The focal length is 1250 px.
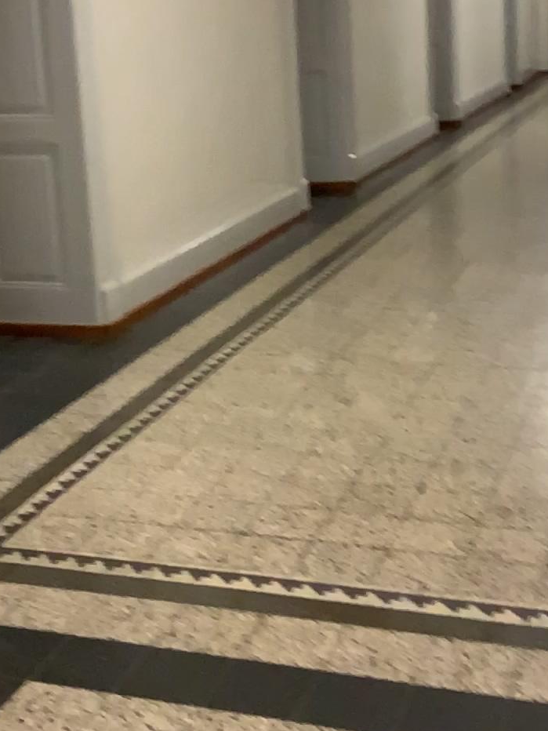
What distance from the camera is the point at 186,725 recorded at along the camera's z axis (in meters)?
2.61

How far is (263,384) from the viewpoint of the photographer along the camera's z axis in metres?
4.73

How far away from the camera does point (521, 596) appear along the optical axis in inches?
121

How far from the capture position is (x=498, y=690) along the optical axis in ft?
8.81

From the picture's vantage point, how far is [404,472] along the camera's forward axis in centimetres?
385

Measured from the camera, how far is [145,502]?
3.72 m

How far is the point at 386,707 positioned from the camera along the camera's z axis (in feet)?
8.66
